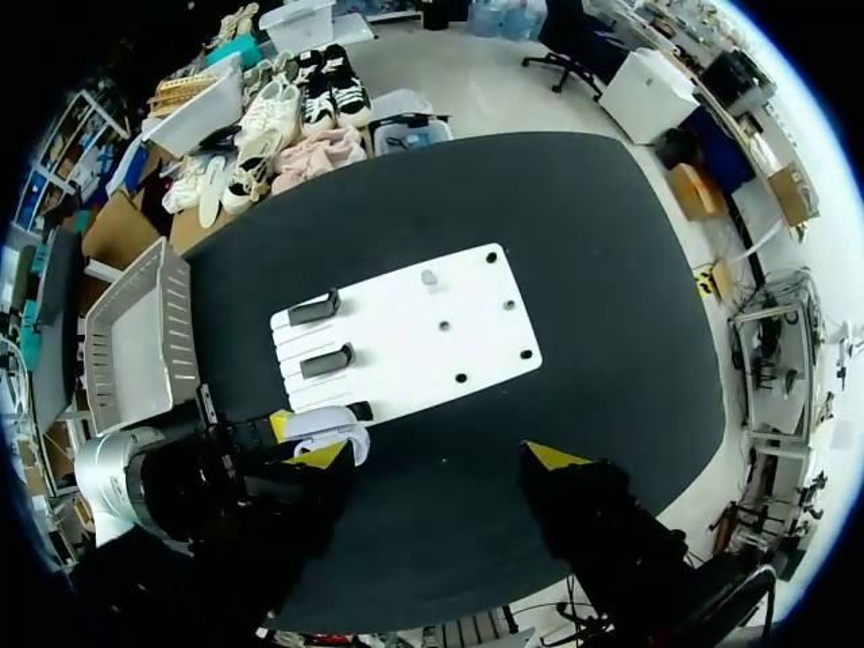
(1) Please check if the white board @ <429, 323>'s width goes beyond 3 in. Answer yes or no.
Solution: yes
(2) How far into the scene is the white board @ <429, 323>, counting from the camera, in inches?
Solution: Approximately 12.5 in.
